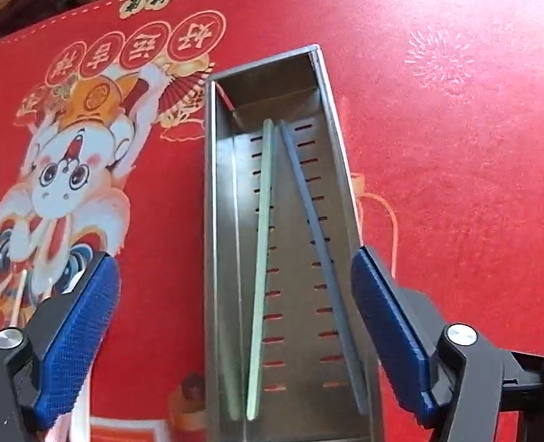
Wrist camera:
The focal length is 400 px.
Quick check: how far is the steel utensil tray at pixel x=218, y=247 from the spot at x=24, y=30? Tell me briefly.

About 66.7 cm apart.

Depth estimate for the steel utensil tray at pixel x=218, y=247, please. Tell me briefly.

25.4 cm or so.

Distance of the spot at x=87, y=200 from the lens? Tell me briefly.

The camera is 35.5 cm from the spot at x=87, y=200.

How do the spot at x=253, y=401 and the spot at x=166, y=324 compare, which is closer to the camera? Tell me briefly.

The spot at x=253, y=401 is nearer.

